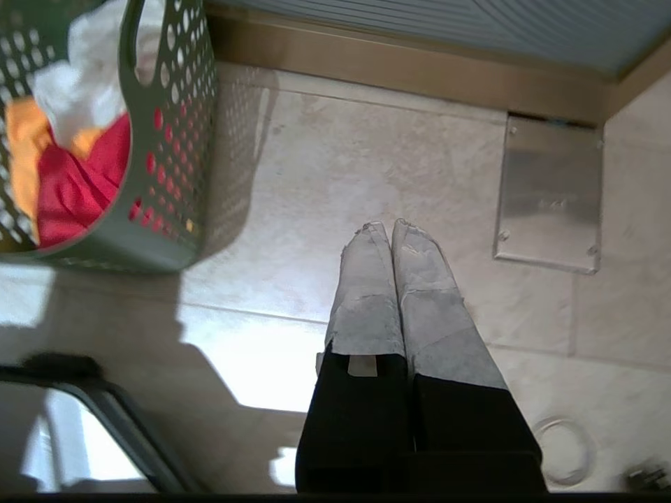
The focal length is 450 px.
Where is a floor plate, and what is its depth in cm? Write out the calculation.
Pixel: (550, 195)
Edge pixels: (544, 266), (561, 123)
Apparent size = sqrt((561 - 544)^2 + (266 - 123)^2) = 144 px
Real size ≈ 23.1 cm
Depth = focal length * real size / apparent size = 450 * 23.1 / 144 = 72.2 cm
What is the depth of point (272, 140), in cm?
70.8
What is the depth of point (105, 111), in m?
0.58
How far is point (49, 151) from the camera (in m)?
0.54
